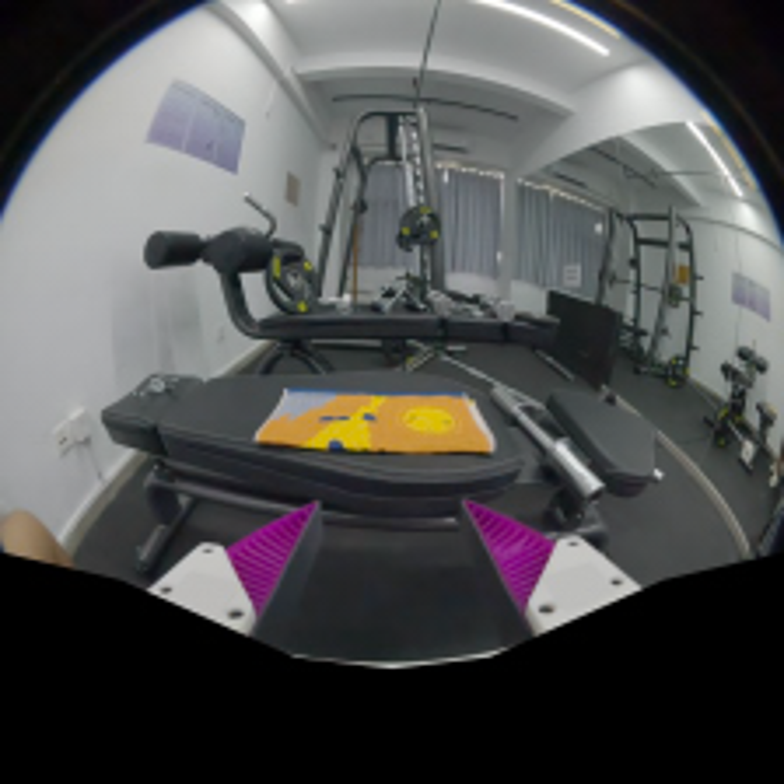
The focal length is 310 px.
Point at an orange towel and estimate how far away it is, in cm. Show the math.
Position in the image: (372, 428)
Edge pixels: (268, 421), (484, 426)
Apparent size = sqrt((484 - 268)^2 + (426 - 421)^2) = 216 px
Real size: about 36.7 cm
Depth = focal length * real size / apparent size = 310 * 36.7 / 216 = 52.7 cm
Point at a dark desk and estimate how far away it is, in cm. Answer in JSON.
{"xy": [176, 428], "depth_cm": 44.9}
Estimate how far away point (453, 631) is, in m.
0.567
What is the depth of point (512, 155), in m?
3.488
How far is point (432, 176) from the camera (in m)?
2.036
